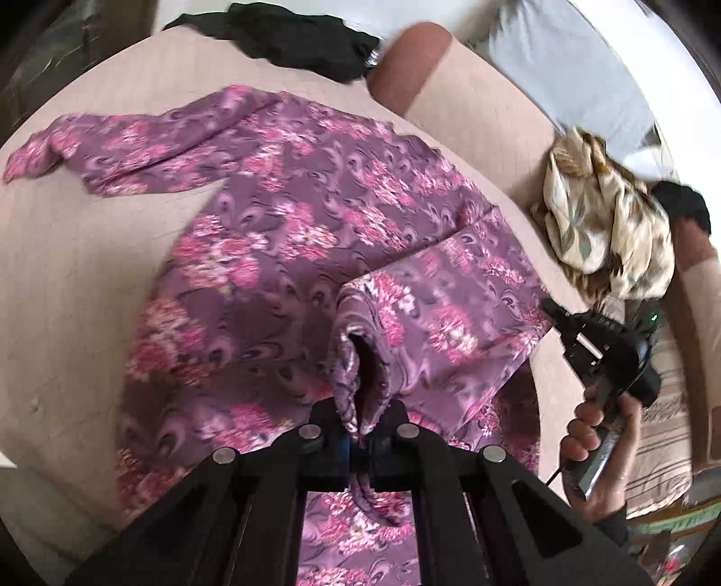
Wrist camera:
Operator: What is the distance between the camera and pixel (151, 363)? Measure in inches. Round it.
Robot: I'd estimate 5 inches.
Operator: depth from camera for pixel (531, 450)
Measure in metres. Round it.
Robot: The depth is 0.23 metres.
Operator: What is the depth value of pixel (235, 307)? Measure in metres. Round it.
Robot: The depth is 0.18 metres.
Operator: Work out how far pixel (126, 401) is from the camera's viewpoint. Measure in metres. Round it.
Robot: Close to 0.12 metres.
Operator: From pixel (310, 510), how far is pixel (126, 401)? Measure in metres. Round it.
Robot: Straight line: 0.14 metres.
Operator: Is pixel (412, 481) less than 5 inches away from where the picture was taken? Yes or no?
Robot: yes
